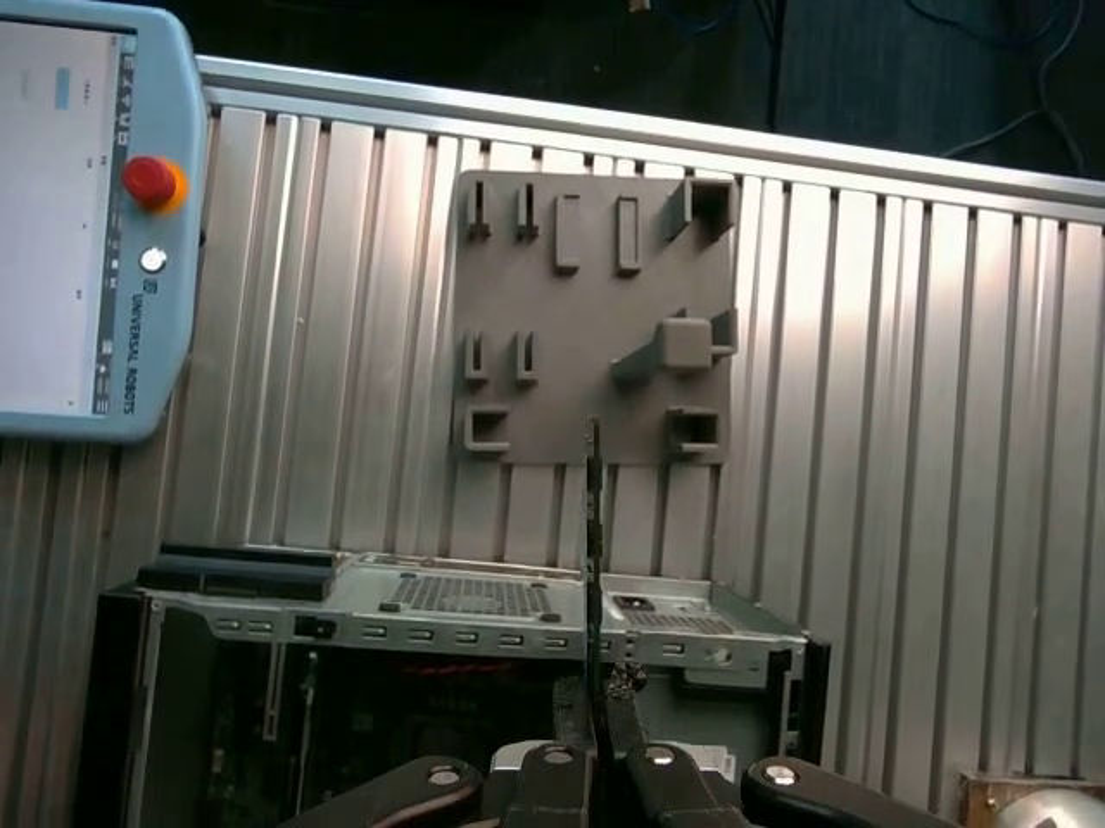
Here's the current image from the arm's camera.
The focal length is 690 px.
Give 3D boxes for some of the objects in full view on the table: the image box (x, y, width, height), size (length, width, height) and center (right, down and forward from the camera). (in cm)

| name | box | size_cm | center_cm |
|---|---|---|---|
| gray plastic fixture plate | [452, 171, 287, 293] | [21.5, 20.3, 14.5] | [3.9, -7.4, 44.7] |

